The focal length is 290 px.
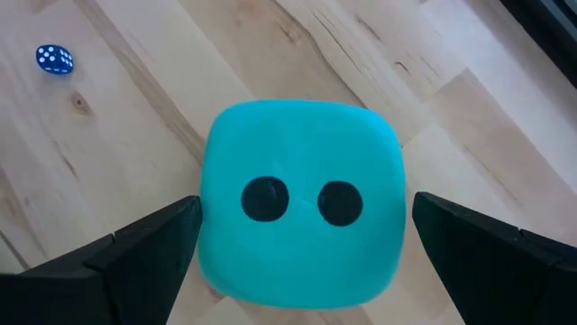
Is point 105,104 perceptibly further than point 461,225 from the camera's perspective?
Yes

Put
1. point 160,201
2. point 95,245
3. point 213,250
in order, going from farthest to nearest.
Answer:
point 160,201 → point 213,250 → point 95,245

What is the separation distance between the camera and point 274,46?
200mm

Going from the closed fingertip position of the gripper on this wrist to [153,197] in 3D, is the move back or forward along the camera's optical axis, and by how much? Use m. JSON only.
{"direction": "forward", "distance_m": 0.076}

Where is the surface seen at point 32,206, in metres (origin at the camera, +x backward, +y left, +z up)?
(-0.181, 0.159, -0.028)

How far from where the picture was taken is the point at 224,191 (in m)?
0.110

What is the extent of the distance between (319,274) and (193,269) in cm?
10.4

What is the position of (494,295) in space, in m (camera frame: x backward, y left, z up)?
(-0.072, -0.051, -0.033)

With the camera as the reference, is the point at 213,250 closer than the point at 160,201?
Yes

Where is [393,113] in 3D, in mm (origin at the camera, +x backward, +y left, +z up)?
(-199, -72, 32)

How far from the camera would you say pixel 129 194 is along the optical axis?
18.5cm

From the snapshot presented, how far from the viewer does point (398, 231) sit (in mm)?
112

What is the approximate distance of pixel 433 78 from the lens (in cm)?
20.3

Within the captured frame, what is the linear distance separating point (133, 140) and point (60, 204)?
0.195ft

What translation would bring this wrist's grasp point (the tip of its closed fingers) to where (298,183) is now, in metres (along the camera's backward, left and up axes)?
(-0.002, 0.006, 0.010)

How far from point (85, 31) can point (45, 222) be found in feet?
0.415

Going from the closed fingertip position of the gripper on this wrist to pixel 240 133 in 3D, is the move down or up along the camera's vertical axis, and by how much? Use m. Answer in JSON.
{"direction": "up", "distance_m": 0.029}

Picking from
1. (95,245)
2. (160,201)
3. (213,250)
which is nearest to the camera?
(95,245)

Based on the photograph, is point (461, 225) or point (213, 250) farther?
point (213, 250)

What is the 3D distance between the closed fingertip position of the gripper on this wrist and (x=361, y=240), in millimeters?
21

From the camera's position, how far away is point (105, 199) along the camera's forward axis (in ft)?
0.602

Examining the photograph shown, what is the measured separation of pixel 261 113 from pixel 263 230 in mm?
44

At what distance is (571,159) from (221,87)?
24.5 cm

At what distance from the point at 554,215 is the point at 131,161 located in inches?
11.15

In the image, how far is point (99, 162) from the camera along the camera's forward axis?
0.186 metres

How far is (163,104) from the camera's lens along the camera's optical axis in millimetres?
192

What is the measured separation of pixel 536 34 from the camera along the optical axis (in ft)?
0.677
